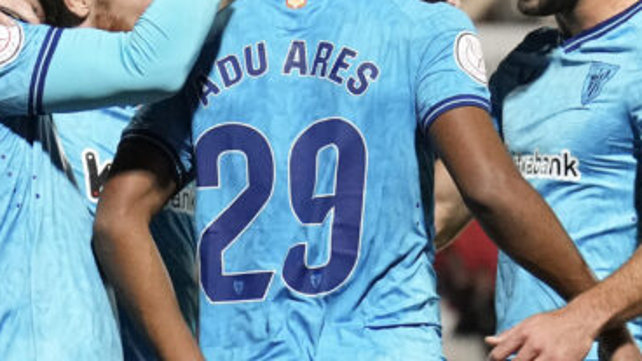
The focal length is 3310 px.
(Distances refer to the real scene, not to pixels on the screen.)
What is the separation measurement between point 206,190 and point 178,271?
1.05m

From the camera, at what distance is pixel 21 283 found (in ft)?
21.8

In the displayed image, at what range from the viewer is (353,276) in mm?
6142

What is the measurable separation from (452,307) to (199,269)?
81.7 feet

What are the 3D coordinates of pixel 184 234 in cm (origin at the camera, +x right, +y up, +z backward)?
(-31, -12, -746)

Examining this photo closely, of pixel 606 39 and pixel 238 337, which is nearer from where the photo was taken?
pixel 238 337

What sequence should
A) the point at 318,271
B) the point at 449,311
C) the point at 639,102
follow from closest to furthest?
the point at 318,271 < the point at 639,102 < the point at 449,311

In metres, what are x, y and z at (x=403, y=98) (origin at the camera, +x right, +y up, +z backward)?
(0.16, 0.15, -6.21)

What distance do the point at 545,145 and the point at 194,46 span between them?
5.07 ft

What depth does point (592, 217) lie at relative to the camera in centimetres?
743

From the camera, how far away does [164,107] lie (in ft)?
21.3

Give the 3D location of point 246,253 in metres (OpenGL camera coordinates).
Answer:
(-0.14, -0.14, -6.25)

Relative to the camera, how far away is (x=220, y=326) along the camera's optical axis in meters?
6.31

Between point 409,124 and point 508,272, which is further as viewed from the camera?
point 508,272

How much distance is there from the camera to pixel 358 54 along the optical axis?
6.24m

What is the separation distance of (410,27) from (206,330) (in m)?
0.70

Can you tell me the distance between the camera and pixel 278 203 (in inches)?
245

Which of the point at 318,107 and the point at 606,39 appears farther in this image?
the point at 606,39

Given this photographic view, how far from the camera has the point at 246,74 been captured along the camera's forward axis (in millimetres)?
6336

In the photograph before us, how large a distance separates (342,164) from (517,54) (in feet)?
6.33

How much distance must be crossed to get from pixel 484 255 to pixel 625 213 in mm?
27027

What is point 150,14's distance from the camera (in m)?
6.30

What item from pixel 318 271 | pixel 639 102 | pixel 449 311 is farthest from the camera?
pixel 449 311
